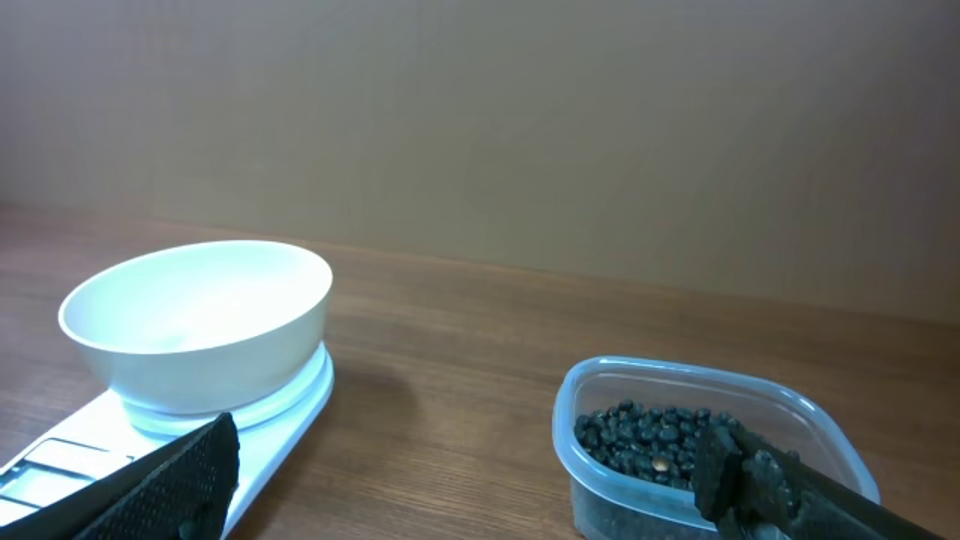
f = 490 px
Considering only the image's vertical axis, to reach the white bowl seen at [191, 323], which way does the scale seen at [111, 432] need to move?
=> up
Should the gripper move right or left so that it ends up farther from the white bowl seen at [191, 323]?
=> right
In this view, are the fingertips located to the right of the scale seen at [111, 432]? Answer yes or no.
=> Yes
